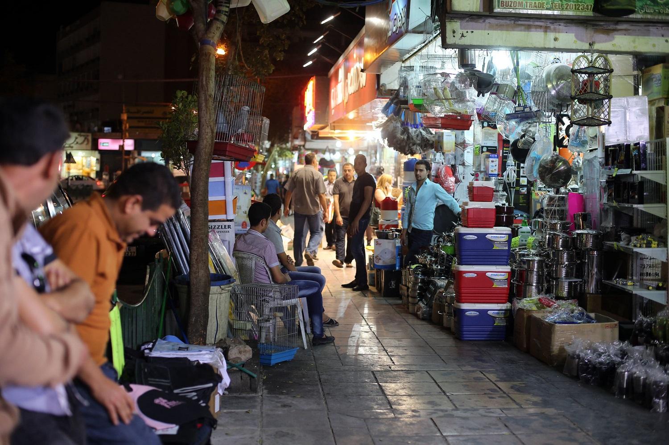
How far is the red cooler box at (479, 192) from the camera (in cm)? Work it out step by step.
Edges: (468, 191), (494, 191)
True size ≈ 29.9 cm
Size in the image = 494 − 468 = 26 px
Focal length ≈ 630 px
Depth = focal length × true size ÷ size in the image = 630 × 29.9 ÷ 26 = 724.5 cm
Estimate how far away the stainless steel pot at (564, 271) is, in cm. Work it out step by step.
Edges: (551, 271), (576, 271)
True size ≈ 30.5 cm
Size in the image = 576 − 551 = 25 px
Depth = focal length × true size ÷ size in the image = 630 × 30.5 ÷ 25 = 768.6 cm
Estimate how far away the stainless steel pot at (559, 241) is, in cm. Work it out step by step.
Edges: (544, 240), (571, 242)
True size ≈ 33.6 cm
Size in the image = √((571 − 544)² + (242 − 240)²) = 27 px
Depth = focal length × true size ÷ size in the image = 630 × 33.6 ÷ 27 = 784.0 cm
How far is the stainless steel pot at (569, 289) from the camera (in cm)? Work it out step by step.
Edges: (552, 289), (582, 289)
True size ≈ 36.6 cm
Size in the image = 582 − 552 = 30 px
Depth = focal length × true size ÷ size in the image = 630 × 36.6 ÷ 30 = 768.6 cm
